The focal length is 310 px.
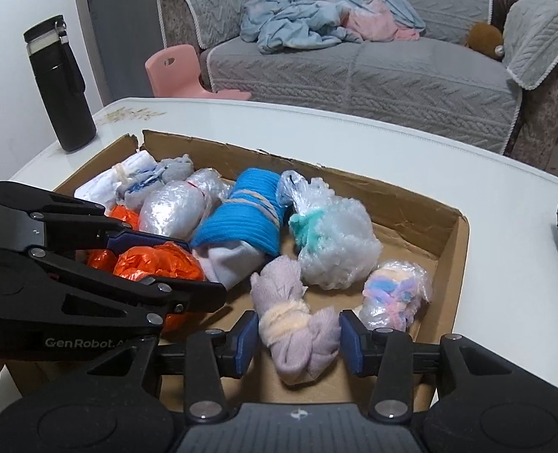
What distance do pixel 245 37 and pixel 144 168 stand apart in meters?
1.13

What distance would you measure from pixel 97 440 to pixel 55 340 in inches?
2.28

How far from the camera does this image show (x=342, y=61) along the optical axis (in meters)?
0.92

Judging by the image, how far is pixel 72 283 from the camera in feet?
0.35

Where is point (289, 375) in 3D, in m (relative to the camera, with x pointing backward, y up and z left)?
(-0.130, -0.066, -0.004)

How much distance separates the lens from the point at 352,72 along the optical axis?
91.1 cm

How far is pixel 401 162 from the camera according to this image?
11.56 inches

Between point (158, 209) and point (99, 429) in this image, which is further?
point (158, 209)

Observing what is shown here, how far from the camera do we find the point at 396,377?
6.6 cm

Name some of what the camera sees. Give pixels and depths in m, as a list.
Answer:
- white table (499, 278): 0.186 m

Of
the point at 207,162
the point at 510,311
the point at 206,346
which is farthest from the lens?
the point at 207,162

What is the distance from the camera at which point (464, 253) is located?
5.64 inches

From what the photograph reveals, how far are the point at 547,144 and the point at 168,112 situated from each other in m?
1.11

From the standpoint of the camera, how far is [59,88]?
0.34 meters

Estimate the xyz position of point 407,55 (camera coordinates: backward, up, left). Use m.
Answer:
(-0.886, 0.587, -0.421)

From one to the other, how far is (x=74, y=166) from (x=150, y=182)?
23.2cm

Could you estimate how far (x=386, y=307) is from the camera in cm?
15.2

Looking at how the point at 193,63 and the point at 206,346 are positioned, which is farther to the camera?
the point at 193,63
